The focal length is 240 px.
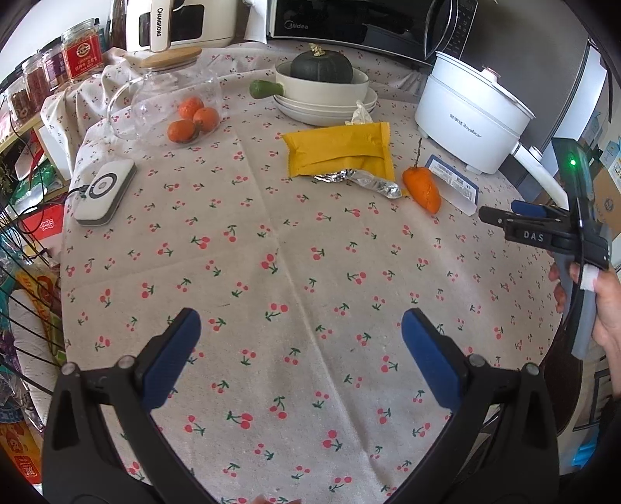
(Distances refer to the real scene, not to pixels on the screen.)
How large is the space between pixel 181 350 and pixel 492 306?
27.9 cm

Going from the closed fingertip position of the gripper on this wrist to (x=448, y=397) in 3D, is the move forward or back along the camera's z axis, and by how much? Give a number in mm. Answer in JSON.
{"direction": "back", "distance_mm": 72}

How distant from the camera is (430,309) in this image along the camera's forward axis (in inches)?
7.64

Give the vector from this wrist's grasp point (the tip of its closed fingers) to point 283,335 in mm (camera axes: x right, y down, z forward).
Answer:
(-12, 33, 38)

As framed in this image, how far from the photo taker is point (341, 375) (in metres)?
0.156

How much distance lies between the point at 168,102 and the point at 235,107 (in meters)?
0.128

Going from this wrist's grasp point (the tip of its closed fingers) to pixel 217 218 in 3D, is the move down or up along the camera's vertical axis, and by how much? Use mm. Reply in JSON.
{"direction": "up", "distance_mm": 59}

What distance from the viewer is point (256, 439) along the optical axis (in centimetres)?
12.1

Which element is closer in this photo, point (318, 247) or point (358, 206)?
point (318, 247)

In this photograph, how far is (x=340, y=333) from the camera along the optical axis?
0.572 feet

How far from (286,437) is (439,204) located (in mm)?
275

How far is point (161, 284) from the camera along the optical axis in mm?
174

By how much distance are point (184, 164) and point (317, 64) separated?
23.5 centimetres

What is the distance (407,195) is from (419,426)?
0.817 feet

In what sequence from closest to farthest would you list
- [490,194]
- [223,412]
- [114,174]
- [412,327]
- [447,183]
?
1. [412,327]
2. [223,412]
3. [114,174]
4. [447,183]
5. [490,194]

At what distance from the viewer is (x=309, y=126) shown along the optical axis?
0.331m

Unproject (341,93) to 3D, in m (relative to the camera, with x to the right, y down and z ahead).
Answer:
(0.057, -0.210, 0.282)

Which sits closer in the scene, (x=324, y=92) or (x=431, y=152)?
(x=324, y=92)

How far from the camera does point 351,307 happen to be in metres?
0.187

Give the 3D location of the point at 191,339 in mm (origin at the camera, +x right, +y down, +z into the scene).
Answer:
(-49, 43, 94)

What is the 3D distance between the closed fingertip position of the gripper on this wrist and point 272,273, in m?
0.070

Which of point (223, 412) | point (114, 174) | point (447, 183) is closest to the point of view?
point (223, 412)

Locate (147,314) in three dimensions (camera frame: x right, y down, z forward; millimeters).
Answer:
(-123, 57, 158)

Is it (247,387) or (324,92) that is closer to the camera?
(247,387)

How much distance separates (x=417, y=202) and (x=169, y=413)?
0.323 m

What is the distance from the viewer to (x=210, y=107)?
29.2 cm

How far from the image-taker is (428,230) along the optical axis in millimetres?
243
